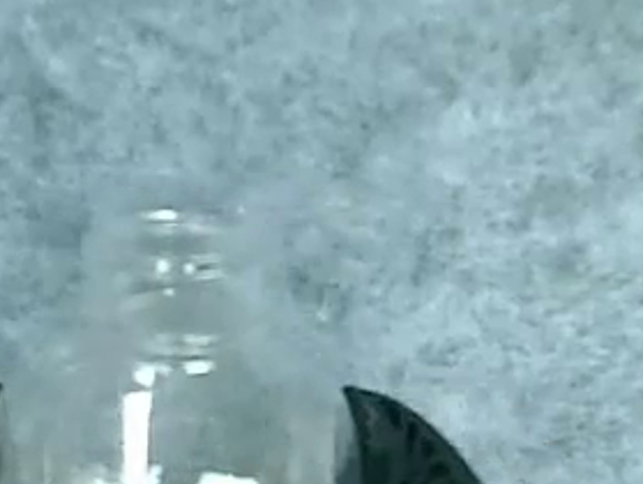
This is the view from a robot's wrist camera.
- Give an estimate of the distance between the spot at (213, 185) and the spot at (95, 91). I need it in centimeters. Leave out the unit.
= 1.7
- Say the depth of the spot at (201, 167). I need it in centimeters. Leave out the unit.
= 11.4
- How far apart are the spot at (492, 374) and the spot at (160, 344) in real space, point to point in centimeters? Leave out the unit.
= 4.1
